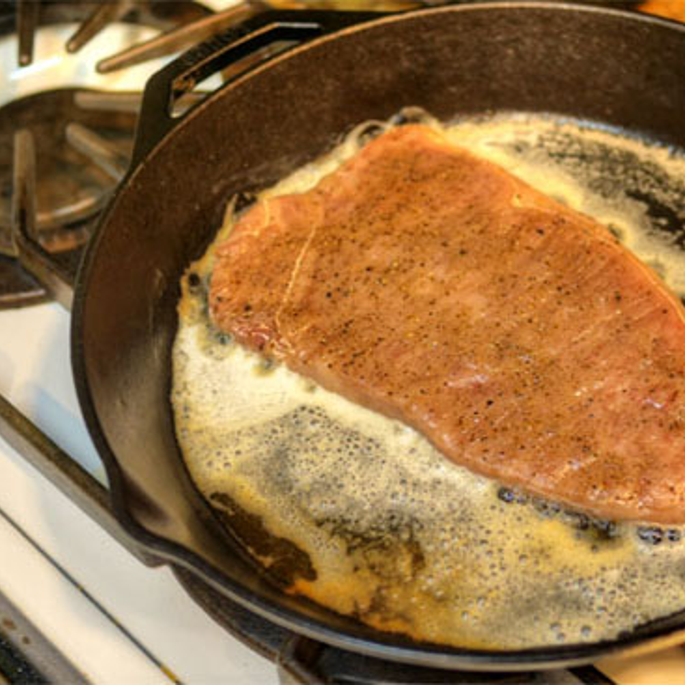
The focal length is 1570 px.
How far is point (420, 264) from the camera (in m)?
0.627
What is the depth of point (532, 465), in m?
0.571
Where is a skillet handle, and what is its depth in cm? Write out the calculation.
Position in the image: (230, 64)
Endpoints: (139, 116), (383, 12)
Apparent size = sqrt((383 - 139)^2 + (116 - 12)^2) = 265 px
Physical size: about 10.7 cm
Depth = focal length * physical size / apparent size = 1570 * 10.7 / 265 = 63.4 cm
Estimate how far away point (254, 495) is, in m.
0.582
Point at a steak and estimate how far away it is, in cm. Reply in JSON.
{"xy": [489, 333], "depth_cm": 60.3}
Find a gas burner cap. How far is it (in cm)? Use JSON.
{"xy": [53, 170], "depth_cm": 68.9}
